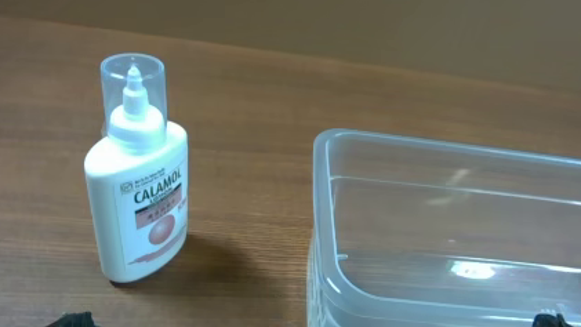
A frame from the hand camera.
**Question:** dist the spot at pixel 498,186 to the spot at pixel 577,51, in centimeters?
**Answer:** 44.4 centimeters

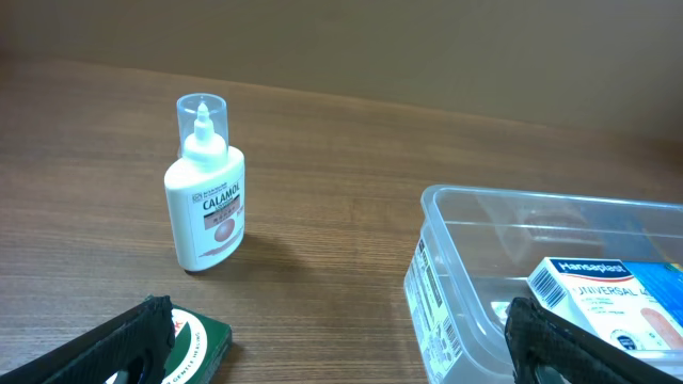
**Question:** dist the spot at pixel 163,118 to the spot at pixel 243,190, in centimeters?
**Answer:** 25.8 centimeters

